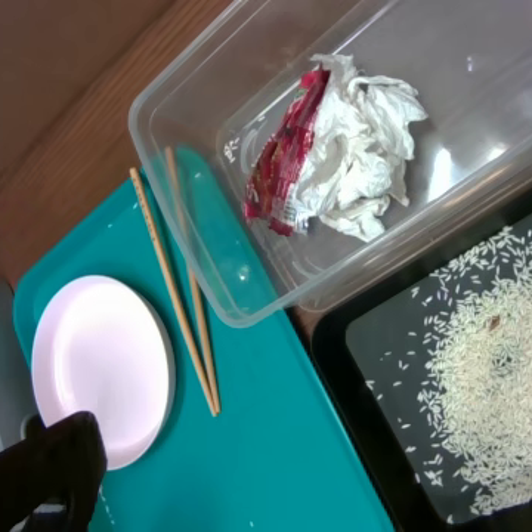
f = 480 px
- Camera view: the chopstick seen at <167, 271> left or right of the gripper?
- Left
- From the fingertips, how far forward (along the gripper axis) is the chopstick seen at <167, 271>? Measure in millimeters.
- 322 mm
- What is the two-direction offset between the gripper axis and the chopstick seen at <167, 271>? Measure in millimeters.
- 150 mm left and 117 mm down
